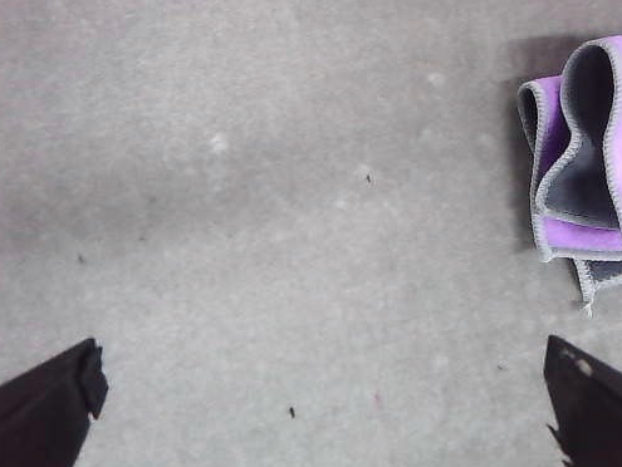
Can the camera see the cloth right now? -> yes
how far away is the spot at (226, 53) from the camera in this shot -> 29.8 centimetres
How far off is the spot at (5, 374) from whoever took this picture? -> 26.3 centimetres
